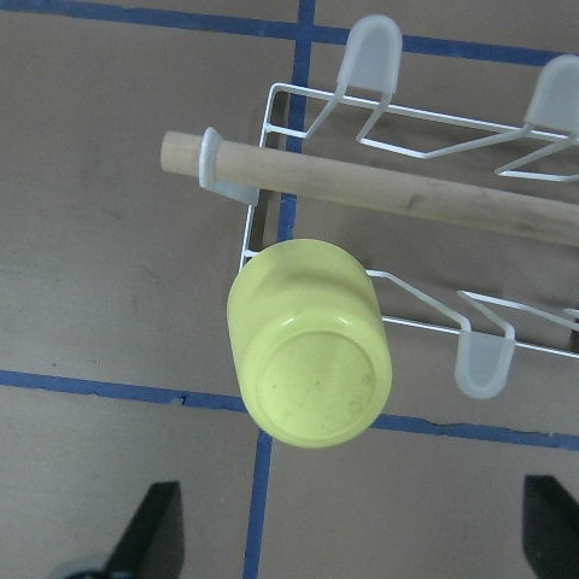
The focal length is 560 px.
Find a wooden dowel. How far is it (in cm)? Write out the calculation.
Pixel: (392, 192)
Edge pixels: (451, 221), (458, 184)
Size in the image = sqrt((458 - 451)**2 + (221 - 184)**2) = 38 px
Real size ~ 1.3 cm
Depth = focal length * real size / size in the image = 560 * 1.3 / 38 = 19.2 cm
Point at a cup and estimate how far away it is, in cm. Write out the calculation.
Pixel: (311, 358)
Edge pixels: (234, 358), (382, 328)
Size in the image = sqrt((382 - 234)**2 + (358 - 328)**2) = 151 px
Real size ~ 5.8 cm
Depth = focal length * real size / size in the image = 560 * 5.8 / 151 = 21.5 cm
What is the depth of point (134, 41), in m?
0.348
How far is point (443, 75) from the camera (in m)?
0.346
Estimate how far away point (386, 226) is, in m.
0.356
